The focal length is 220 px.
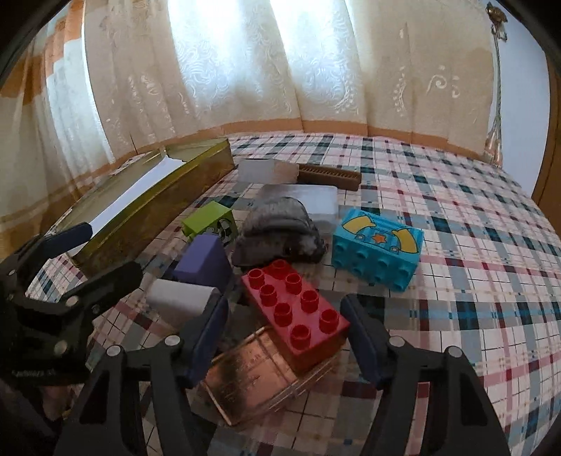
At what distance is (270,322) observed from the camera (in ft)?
0.324

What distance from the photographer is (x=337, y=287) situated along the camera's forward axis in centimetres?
15.0

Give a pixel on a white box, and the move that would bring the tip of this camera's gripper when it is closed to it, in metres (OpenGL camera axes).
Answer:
(259,170), offset (-0.024, 0.105, -0.071)

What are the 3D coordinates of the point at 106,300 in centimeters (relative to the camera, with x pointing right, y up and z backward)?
(-8.6, -2.8, -7.6)

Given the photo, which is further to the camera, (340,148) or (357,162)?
(340,148)

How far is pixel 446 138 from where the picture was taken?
0.333 metres

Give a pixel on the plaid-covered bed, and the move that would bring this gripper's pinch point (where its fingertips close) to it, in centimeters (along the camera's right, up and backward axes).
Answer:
(456,228), offset (18.6, 5.1, -4.9)

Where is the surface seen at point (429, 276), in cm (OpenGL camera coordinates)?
(11.7, -2.8, -14.2)

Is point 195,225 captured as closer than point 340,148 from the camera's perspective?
Yes

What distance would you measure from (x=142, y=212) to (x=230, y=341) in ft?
0.554

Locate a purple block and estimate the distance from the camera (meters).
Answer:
(205, 263), 0.132 meters

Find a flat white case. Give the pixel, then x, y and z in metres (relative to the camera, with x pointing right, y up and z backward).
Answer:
(309, 198), at (0.024, 0.040, -0.199)

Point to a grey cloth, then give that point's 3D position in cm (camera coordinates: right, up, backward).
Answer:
[277, 232], at (-0.4, 0.6, -14.5)

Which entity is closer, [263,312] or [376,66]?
[263,312]

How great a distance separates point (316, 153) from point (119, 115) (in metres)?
0.689

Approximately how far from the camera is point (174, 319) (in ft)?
0.392

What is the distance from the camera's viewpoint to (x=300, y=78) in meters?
0.359

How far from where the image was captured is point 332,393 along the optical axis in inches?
3.79

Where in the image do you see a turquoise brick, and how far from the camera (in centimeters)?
(377, 246), 13.4 centimeters

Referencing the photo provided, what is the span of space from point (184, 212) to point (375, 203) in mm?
229

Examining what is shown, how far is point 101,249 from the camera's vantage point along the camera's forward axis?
0.155m

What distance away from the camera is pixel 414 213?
202 mm

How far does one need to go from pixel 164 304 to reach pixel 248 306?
0.192 ft
